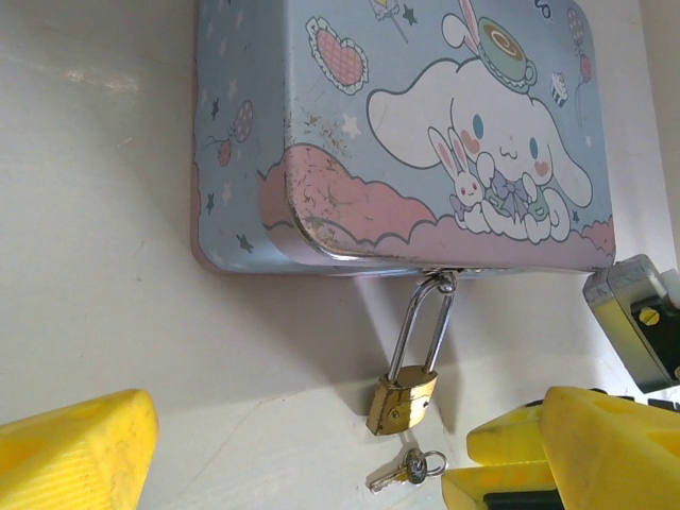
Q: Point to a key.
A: (406, 468)
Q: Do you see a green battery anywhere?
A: No.
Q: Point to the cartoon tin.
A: (404, 128)
